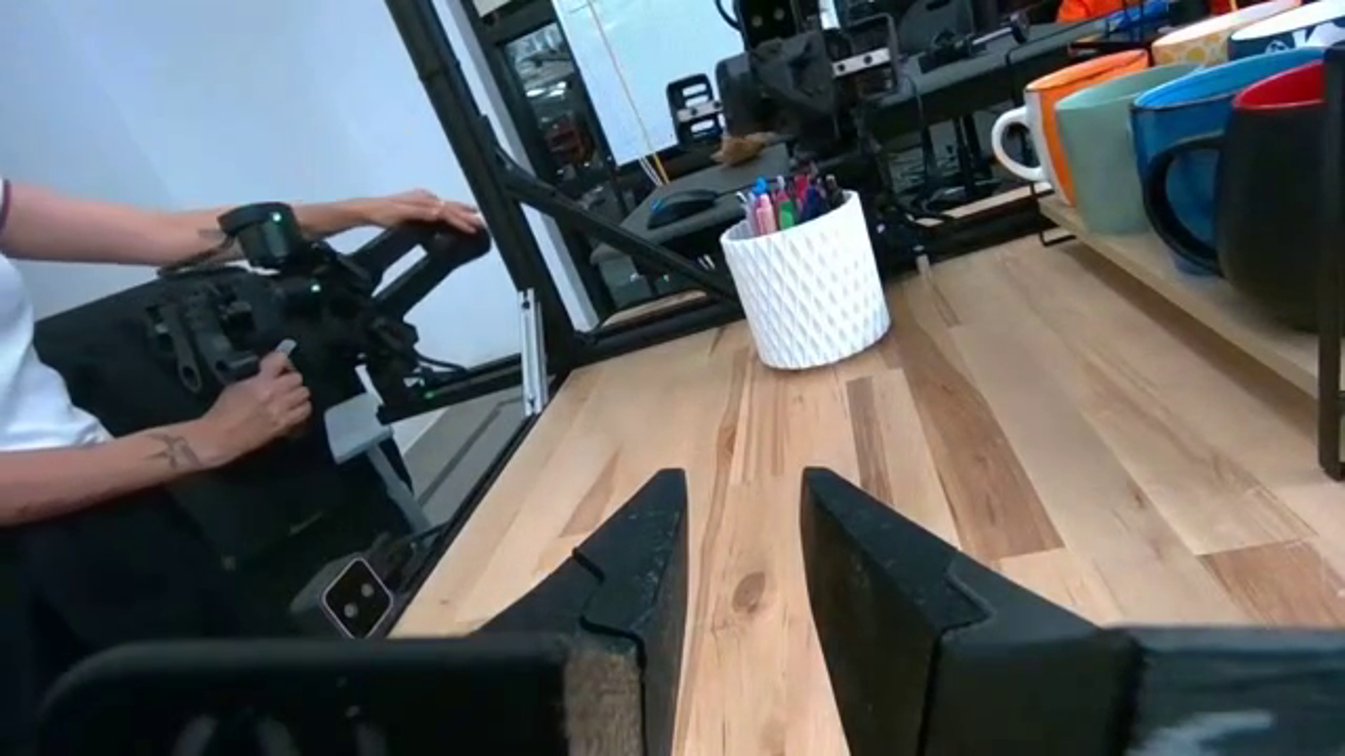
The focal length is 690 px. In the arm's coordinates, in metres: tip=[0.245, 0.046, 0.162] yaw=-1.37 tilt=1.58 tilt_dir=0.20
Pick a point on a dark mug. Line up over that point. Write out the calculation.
Dark mug: at (1268, 145)
Going straight down, the gripper lands: below the picture
Gap right in the picture ≈ 0.241 m
Gap up in the picture ≈ 0.210 m
Picture right, in the arm's axes = (cos(yaw), sin(yaw)) = (cos(-1.37), sin(-1.37)) = (0.199, -0.980)
Picture up, in the arm's axes = (-sin(yaw), cos(yaw)) = (0.980, 0.199)
Move = gap right · picture right + gap up · picture up = 0.241 · (0.199, -0.980) + 0.210 · (0.980, 0.199) = (0.254, -0.194) m
Goal = tip + move = (0.245, 0.046) + (0.254, -0.194) = (0.499, -0.148) m
Length of the move = √(0.254² + (-0.194)²) = 0.320 m
Lined up before moving (within 0.02 m)? 0.320 ≥ 0.02, so no
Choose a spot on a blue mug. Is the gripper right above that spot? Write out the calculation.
Blue mug: at (1184, 108)
Going straight down, the gripper lands: below the picture
Gap right in the picture ≈ 0.260 m
Gap up in the picture ≈ 0.290 m
Picture right, in the arm's axes = (cos(yaw), sin(yaw)) = (cos(-1.37), sin(-1.37)) = (0.199, -0.980)
Picture up, in the arm's axes = (-sin(yaw), cos(yaw)) = (0.980, 0.199)
Move = gap right · picture right + gap up · picture up = 0.260 · (0.199, -0.980) + 0.290 · (0.980, 0.199) = (0.336, -0.197) m
Goal = tip + move = (0.245, 0.046) + (0.336, -0.197) = (0.581, -0.151) m
Length of the move = √(0.336² + (-0.197)²) = 0.389 m
Lined up (within 0.02 m)? 0.389 ≥ 0.02, so no
